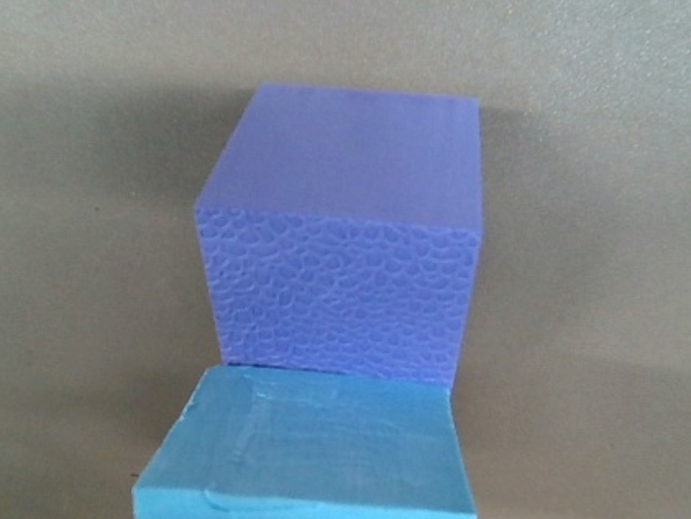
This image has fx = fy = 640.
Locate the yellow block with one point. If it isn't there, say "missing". missing
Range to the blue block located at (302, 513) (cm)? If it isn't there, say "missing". 10.6 cm.
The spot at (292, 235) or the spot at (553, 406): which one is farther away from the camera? The spot at (553, 406).
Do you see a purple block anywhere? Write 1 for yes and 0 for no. 1
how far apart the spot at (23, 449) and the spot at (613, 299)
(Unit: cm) 23.3 cm.
